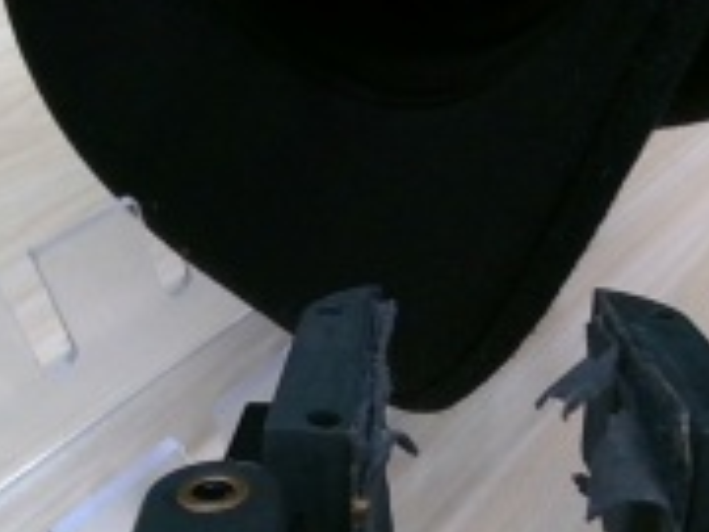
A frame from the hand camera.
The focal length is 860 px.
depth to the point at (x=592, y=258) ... 306 millimeters
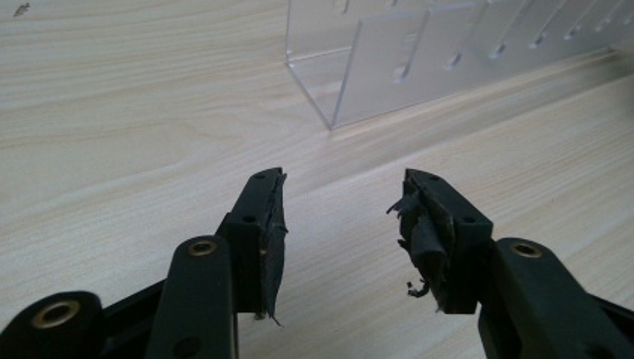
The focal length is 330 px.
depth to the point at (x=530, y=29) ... 197 millimeters
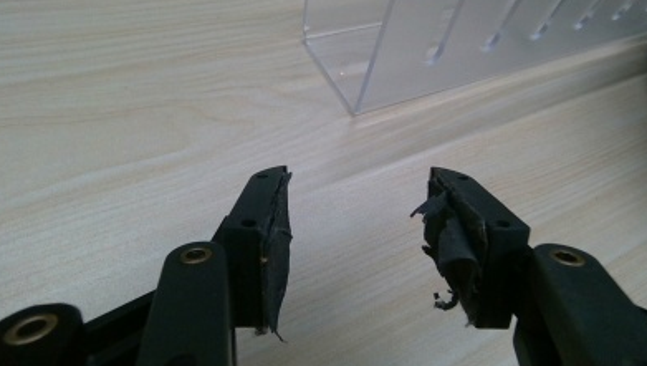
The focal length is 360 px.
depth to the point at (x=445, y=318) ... 140 millimeters
